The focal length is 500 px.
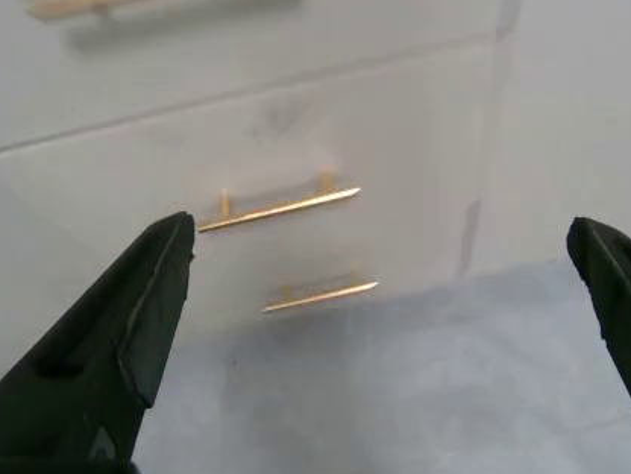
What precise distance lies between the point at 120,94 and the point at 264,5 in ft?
0.378

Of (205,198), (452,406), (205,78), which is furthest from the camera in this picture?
(452,406)

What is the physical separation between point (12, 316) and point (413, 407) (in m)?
0.592

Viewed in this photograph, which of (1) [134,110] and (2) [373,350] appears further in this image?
(2) [373,350]

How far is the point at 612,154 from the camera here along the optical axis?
467 mm

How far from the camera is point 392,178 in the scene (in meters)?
0.450

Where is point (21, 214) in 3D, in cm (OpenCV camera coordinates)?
(-24.7, -1.8, 43.5)

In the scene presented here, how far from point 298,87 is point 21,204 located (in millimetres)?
251

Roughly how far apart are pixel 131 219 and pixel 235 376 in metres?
0.541

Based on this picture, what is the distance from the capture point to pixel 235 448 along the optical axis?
0.857 m

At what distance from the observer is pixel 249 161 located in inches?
16.02

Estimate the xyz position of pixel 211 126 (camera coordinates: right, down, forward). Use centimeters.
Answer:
(-7.5, -8.1, 37.0)

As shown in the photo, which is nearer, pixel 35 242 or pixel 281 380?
pixel 35 242

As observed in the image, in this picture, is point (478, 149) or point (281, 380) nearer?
point (478, 149)

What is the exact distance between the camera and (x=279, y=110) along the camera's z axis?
365 mm

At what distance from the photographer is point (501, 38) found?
0.335 metres

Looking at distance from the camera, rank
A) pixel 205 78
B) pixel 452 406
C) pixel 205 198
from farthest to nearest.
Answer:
1. pixel 452 406
2. pixel 205 198
3. pixel 205 78

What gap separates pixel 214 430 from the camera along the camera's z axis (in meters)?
0.883

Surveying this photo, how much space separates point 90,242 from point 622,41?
480 mm

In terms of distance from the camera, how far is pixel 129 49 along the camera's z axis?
30.6 centimetres

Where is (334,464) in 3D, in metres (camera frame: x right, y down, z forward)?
(0.032, 0.373, 0.808)

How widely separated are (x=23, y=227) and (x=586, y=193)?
555mm

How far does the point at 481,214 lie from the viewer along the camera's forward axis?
0.527 metres
